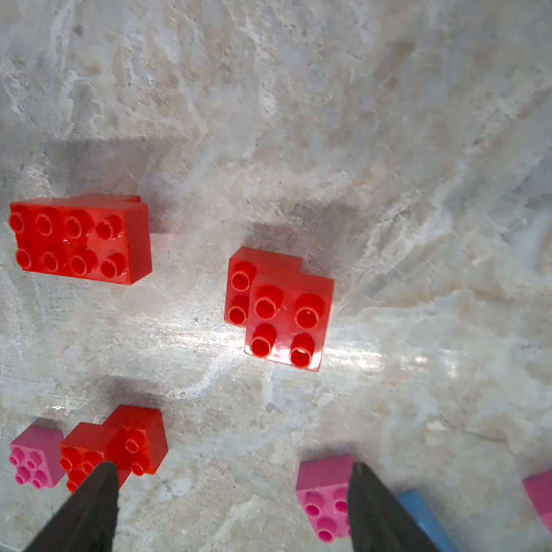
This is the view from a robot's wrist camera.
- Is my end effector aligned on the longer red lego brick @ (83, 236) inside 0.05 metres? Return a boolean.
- false
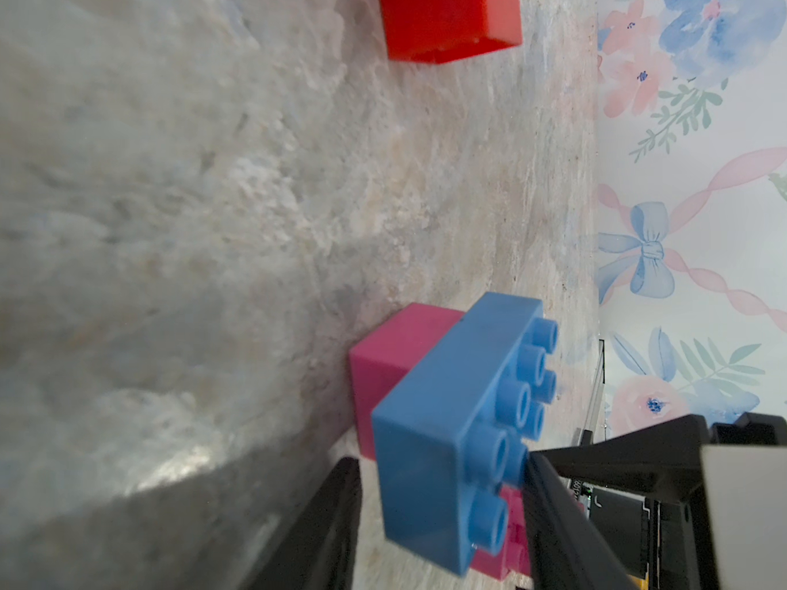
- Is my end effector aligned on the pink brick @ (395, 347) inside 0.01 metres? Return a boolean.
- false
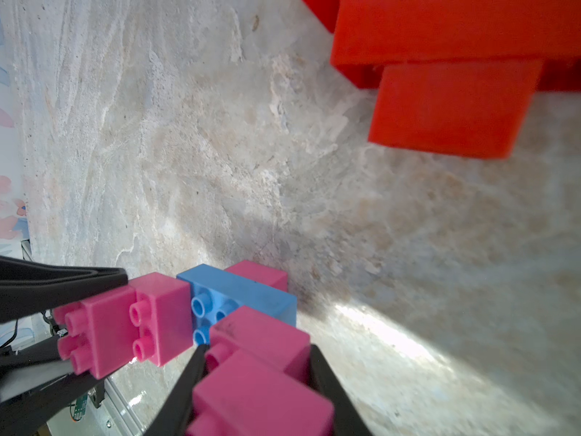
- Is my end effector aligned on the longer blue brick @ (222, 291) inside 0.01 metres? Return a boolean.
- false
